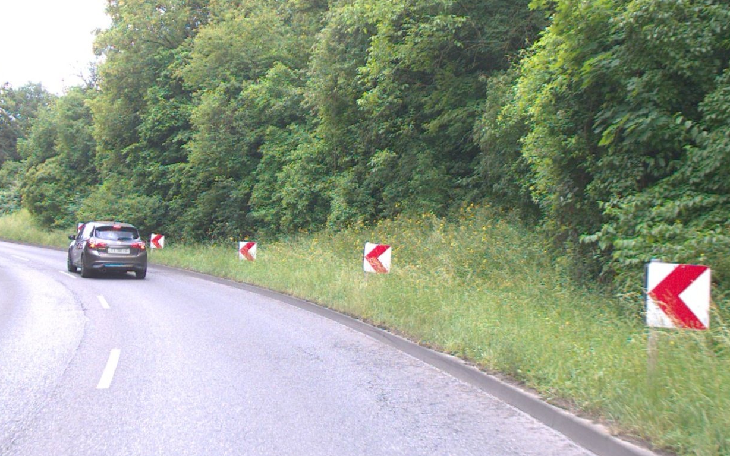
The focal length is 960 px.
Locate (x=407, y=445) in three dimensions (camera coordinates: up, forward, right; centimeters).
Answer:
(-151, 702, 31)

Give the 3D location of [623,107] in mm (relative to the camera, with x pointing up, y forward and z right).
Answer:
(1559, 13128, 3481)

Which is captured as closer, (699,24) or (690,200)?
(690,200)

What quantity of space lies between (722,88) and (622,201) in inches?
72.1

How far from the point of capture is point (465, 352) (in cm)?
1089

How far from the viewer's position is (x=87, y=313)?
17.1 meters

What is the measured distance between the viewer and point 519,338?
9.39 m

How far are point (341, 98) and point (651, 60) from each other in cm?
1594

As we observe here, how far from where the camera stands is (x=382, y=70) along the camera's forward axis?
24.6 meters

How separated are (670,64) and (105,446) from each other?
340 inches

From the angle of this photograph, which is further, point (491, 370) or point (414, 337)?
point (414, 337)

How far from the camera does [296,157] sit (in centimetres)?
2962

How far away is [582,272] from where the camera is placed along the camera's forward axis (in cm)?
1496

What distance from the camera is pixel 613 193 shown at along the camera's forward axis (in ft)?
45.0

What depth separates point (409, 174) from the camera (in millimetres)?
24885

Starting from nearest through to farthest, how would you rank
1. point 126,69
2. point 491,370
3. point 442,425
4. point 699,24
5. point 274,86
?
point 442,425 → point 491,370 → point 699,24 → point 274,86 → point 126,69

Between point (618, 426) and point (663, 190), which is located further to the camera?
point (663, 190)

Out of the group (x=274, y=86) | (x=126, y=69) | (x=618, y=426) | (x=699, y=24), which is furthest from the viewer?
(x=126, y=69)

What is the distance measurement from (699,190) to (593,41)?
2.74m

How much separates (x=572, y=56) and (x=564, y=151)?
1395 mm

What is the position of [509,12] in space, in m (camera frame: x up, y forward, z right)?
(4.47, 21.07, 3.14)

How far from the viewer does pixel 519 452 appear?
6.83 meters

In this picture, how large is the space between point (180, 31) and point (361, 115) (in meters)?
18.1
